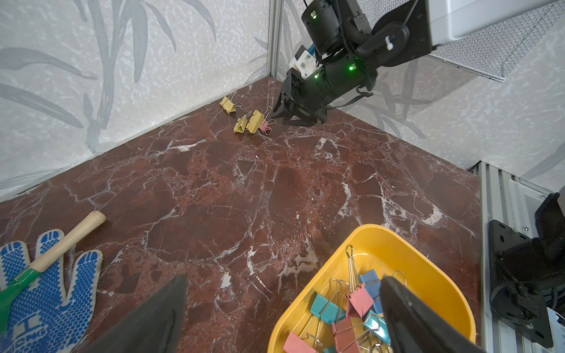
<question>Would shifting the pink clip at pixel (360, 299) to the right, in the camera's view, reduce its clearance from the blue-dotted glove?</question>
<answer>No.</answer>
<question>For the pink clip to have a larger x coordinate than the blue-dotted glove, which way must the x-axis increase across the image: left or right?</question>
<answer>Right.</answer>
